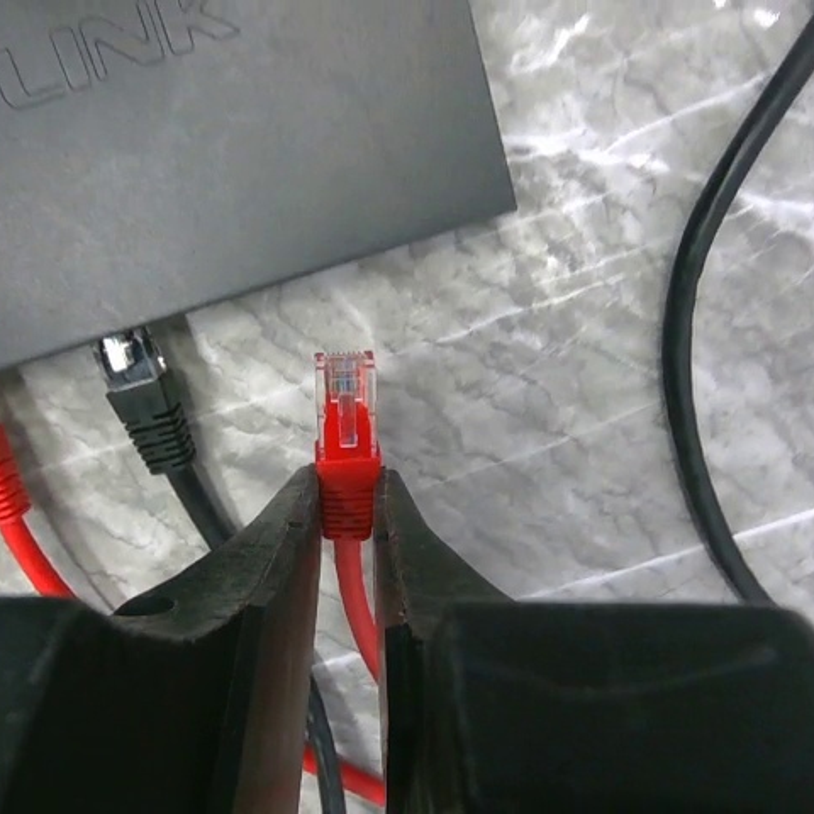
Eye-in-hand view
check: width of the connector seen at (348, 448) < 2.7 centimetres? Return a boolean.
True
